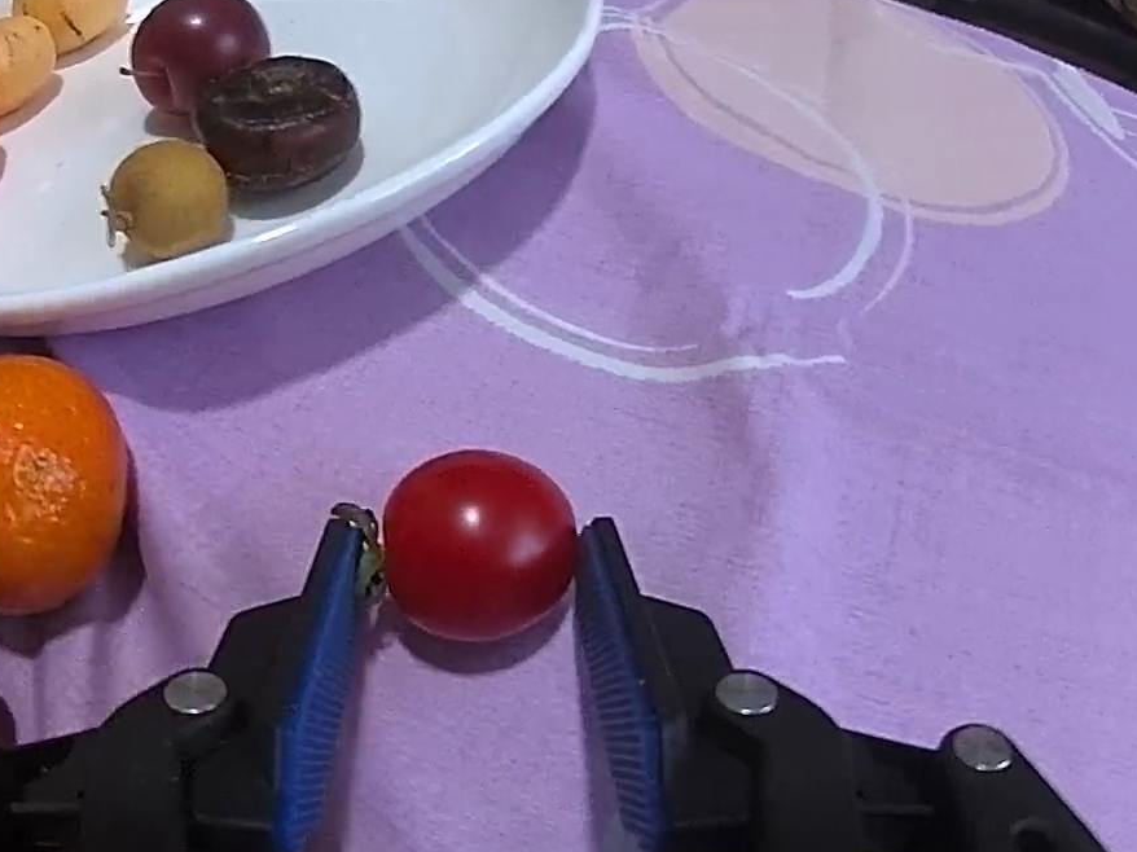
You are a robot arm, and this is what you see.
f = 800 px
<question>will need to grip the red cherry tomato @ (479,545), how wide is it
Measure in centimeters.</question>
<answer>3.0</answer>
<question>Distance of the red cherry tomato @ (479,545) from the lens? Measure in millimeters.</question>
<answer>114</answer>
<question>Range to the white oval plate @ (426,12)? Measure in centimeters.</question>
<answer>25.8</answer>
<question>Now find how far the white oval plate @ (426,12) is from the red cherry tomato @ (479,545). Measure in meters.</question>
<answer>0.205</answer>
